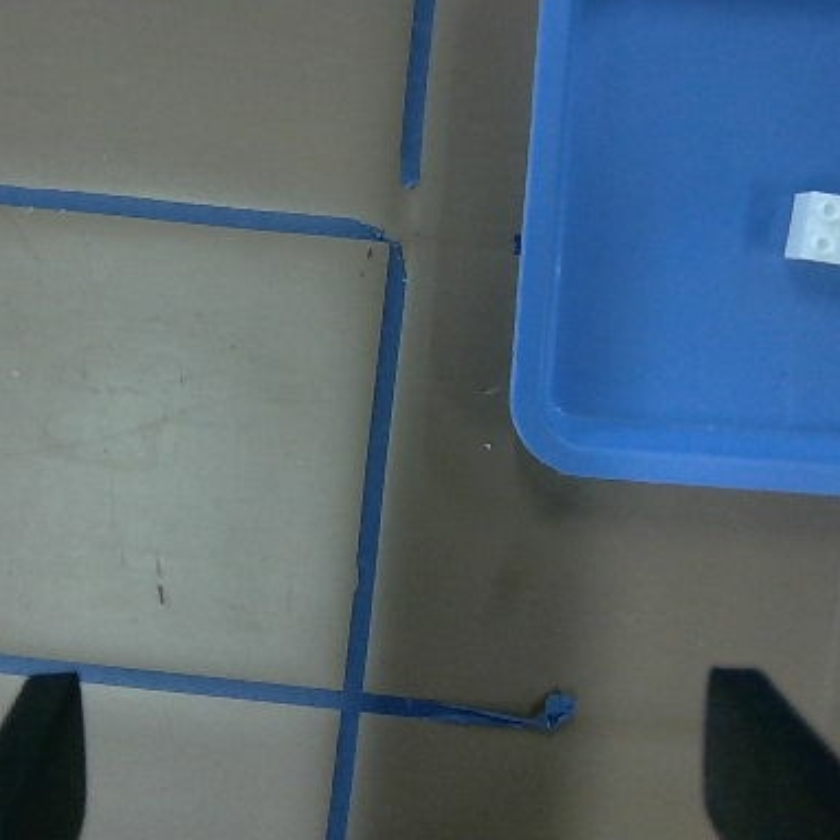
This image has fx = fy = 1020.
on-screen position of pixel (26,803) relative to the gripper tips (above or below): below
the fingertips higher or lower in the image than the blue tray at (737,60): lower
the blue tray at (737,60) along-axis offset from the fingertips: 348 mm
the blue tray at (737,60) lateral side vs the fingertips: right
